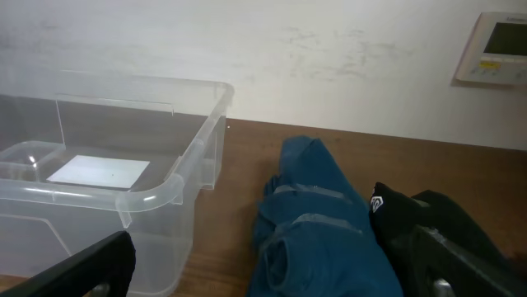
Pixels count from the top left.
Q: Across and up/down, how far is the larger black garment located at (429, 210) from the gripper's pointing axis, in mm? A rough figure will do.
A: 192mm to the right / 121mm down
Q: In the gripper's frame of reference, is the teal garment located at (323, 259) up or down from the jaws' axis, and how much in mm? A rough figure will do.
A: 88mm down
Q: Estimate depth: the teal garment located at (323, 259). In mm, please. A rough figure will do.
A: 200mm
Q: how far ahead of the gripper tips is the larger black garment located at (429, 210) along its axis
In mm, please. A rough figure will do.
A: 177mm
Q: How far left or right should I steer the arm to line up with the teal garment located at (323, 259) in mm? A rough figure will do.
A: 46mm to the right
